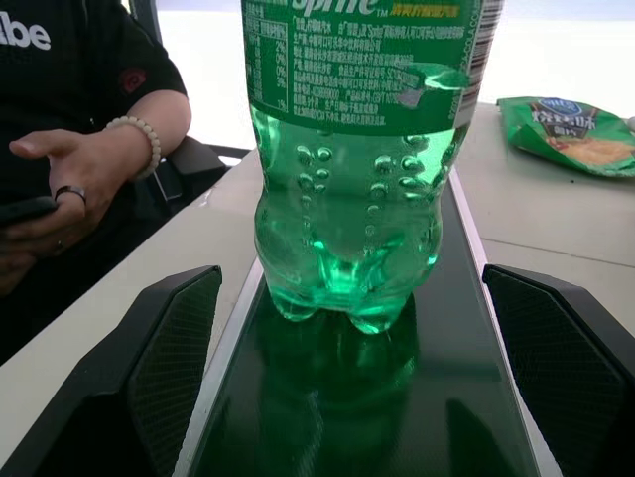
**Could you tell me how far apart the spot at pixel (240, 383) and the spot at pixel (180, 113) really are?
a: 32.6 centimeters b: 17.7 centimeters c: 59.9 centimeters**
c

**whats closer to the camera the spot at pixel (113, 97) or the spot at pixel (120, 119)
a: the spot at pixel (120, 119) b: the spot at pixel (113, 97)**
a

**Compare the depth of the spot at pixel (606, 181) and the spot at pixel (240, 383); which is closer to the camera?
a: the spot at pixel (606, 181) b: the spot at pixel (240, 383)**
b

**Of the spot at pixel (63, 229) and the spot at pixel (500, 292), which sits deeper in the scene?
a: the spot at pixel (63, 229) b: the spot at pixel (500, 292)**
a

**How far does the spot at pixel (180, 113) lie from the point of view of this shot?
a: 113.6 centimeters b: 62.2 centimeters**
b

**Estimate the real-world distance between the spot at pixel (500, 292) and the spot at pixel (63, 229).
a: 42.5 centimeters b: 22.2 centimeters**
a

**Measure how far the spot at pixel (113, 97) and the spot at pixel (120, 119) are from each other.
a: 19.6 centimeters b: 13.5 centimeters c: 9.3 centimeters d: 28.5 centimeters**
a

